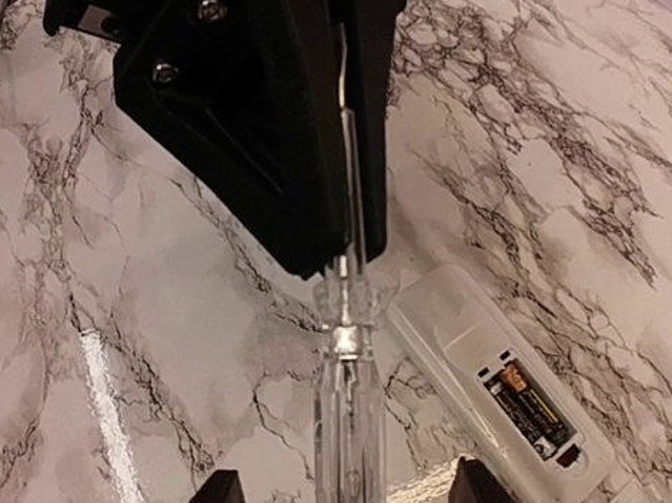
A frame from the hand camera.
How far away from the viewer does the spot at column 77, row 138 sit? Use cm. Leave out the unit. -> 30.9
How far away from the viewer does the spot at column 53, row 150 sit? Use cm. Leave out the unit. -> 30.3
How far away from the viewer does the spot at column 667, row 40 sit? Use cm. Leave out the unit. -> 39.3
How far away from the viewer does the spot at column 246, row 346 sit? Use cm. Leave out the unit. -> 23.5
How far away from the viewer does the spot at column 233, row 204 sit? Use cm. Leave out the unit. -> 10.3
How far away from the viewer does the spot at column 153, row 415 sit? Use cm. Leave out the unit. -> 21.5
